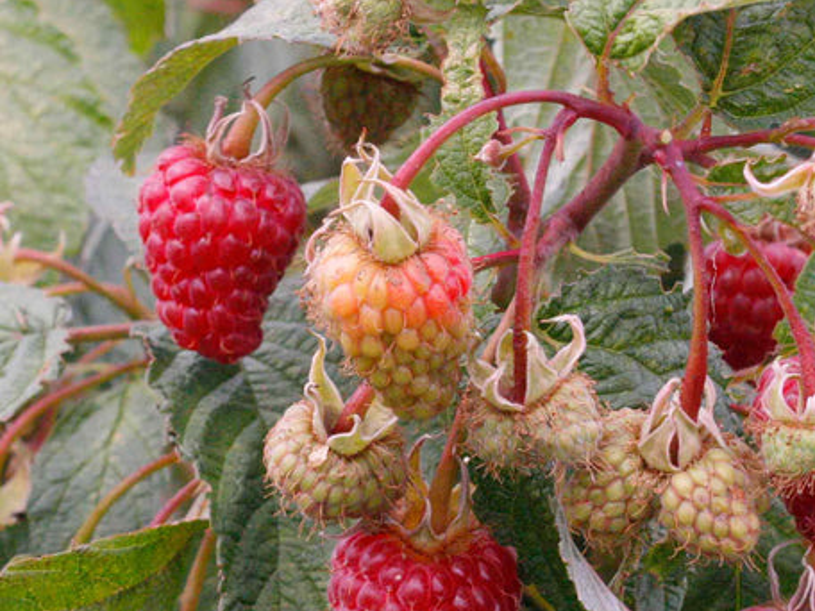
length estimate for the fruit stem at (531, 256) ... 3.0 centimetres
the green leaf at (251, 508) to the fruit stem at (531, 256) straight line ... 5.2 centimetres
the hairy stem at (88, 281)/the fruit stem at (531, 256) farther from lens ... the hairy stem
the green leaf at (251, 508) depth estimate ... 24.2 centimetres
